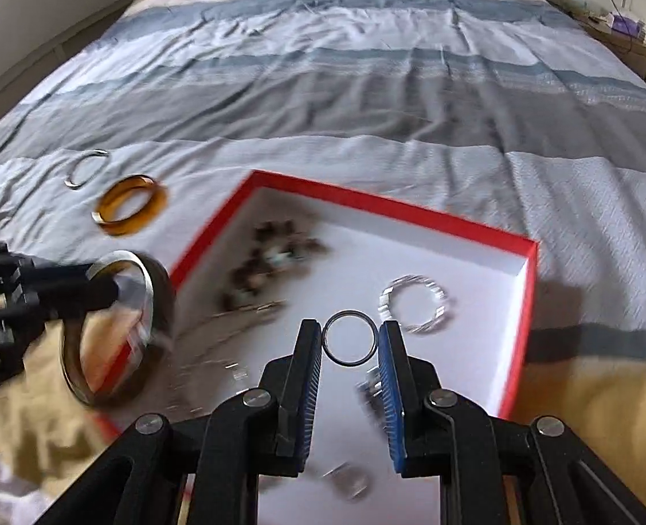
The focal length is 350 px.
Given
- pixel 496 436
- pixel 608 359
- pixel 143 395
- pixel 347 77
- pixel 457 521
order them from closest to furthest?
pixel 457 521 → pixel 496 436 → pixel 608 359 → pixel 143 395 → pixel 347 77

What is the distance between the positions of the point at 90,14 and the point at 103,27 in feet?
0.447

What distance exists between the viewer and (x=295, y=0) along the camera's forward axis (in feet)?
2.497

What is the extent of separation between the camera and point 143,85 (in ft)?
1.644

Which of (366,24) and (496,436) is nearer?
(496,436)

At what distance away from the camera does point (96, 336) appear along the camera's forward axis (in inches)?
8.75

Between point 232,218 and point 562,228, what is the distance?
0.807 feet

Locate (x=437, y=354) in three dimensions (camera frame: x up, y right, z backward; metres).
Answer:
(-0.054, 0.065, -0.192)

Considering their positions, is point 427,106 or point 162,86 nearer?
point 427,106

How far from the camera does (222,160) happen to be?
0.329m

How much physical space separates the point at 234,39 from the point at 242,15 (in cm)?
25.1

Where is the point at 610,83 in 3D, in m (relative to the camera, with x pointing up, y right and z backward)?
(0.276, 0.447, -0.362)

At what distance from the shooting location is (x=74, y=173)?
36.7 cm

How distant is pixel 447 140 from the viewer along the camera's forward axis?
29.8 centimetres

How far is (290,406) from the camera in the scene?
3.08 inches

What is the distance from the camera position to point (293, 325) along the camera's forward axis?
218mm

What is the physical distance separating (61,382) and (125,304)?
8.5cm

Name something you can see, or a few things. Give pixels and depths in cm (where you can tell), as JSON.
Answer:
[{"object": "thin metal ring", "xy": [351, 317]}, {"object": "silver twisted bracelet", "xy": [417, 303]}, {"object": "dark bead bracelet", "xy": [267, 263]}, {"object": "bedside table", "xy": [635, 53]}, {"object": "striped bed", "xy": [399, 102], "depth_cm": 35.0}, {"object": "box", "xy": [531, 274], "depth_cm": 17.2}]
